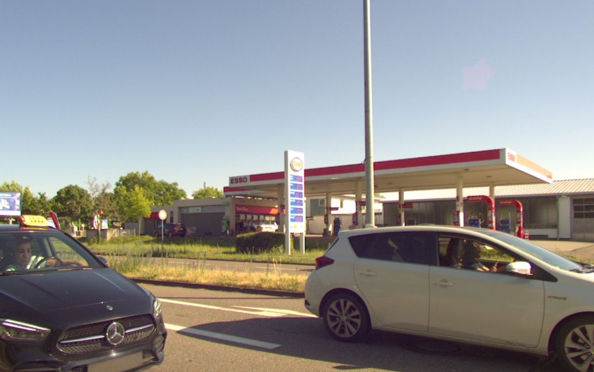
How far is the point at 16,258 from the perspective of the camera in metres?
5.74

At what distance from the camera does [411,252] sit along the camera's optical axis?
6245 millimetres

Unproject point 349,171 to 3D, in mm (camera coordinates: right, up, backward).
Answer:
(3865, 1091, -38787)

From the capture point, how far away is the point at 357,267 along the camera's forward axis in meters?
6.24

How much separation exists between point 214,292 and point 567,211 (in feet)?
163

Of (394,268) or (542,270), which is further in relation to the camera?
(394,268)

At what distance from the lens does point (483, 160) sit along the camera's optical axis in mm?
33468

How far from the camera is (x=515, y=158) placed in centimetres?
3454

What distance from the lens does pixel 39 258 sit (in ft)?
19.4

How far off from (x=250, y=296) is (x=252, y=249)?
73.5 ft

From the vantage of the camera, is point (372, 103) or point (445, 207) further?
point (445, 207)

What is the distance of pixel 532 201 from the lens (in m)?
53.6

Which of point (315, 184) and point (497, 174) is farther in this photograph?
point (315, 184)

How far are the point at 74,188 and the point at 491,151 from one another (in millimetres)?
57251

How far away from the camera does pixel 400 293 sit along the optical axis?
5885 mm

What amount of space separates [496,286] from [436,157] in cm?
3074

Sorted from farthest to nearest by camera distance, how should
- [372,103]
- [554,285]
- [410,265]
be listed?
1. [372,103]
2. [410,265]
3. [554,285]

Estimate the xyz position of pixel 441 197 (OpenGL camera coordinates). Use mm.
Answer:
(16289, -1410, -59603)

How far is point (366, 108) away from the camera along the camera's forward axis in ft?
33.4

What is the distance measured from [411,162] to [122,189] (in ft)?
174

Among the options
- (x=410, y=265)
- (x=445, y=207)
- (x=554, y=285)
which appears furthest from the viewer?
(x=445, y=207)

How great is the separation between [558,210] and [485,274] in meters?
52.2

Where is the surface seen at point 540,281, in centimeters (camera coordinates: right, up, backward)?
(240, -93, -525)
